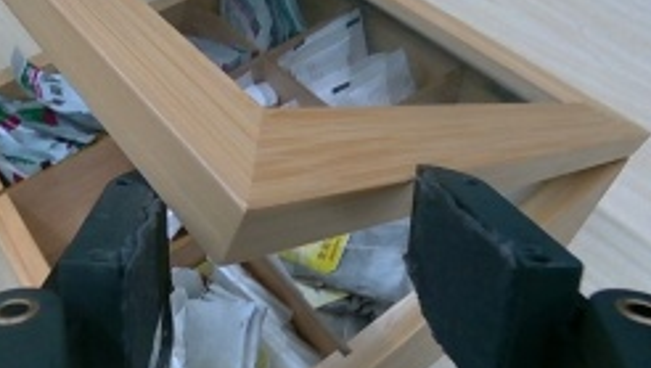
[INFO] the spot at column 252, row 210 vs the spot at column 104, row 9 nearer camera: The spot at column 252, row 210.
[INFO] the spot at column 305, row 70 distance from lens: 30.3 centimeters.
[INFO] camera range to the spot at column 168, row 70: 10.5 centimeters.
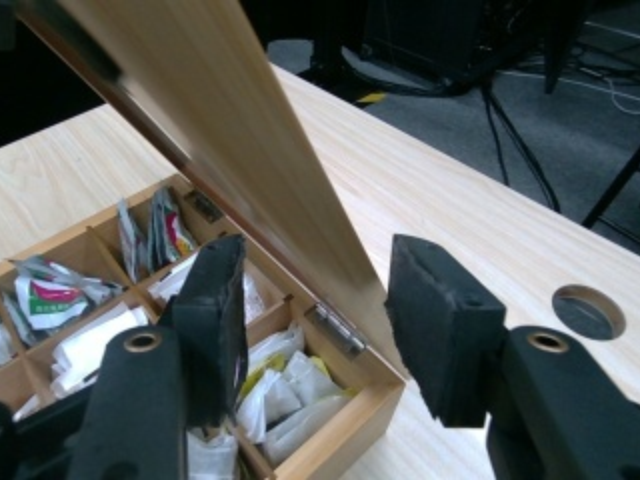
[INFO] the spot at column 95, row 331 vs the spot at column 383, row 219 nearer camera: The spot at column 95, row 331.
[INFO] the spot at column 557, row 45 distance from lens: 155.9 centimeters.
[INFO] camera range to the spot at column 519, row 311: 34.9 centimeters.
